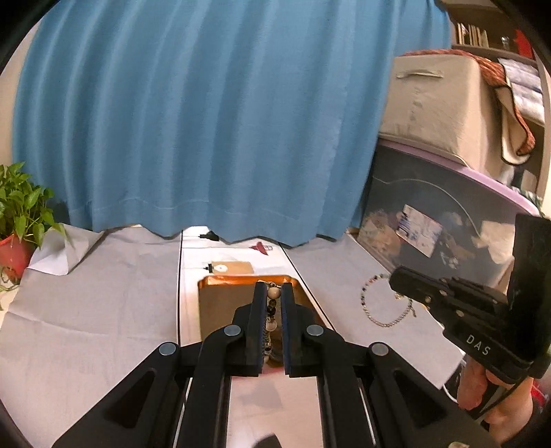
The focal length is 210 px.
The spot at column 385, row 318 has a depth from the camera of 47.3 cm.
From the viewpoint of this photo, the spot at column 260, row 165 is 56.9 cm away.
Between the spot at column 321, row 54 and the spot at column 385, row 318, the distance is 74.2 cm.
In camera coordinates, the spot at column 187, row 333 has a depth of 34.9 cm.
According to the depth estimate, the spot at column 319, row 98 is 48.2 cm from the camera.
